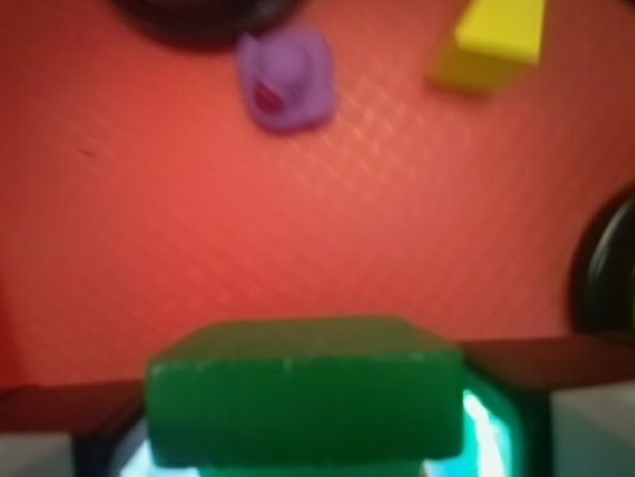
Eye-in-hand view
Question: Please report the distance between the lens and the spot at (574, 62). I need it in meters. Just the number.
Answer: 0.147

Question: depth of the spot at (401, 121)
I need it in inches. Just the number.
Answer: 5.8

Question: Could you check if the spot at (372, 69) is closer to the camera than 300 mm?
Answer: Yes.

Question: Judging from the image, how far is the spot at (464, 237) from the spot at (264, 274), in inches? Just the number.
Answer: 2.9

